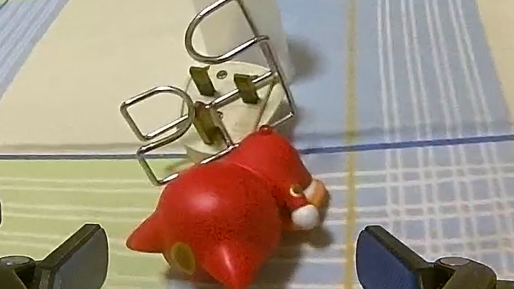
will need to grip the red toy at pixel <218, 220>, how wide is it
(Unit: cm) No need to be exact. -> 4 cm, roughly.
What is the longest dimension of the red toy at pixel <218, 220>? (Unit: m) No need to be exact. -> Probably 0.06 m.
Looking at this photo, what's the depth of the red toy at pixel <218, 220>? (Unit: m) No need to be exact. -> 0.18 m, roughly.
